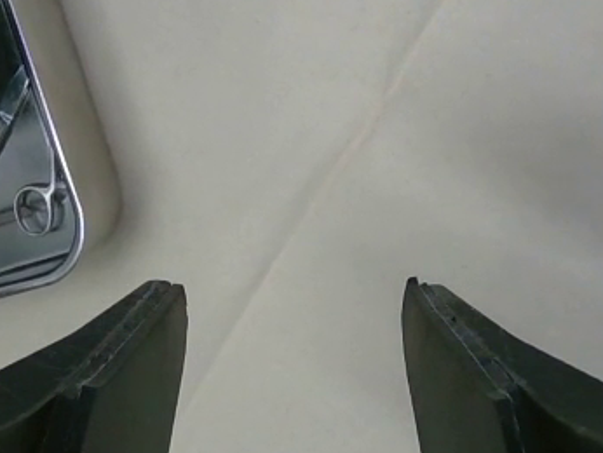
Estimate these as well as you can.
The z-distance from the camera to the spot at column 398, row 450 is 12.1 inches.
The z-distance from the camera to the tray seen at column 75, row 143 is 11.5 inches.
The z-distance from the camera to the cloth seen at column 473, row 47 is 10.4 inches.
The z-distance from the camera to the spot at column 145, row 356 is 4.6 inches.
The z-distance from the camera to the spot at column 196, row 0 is 11.4 inches.
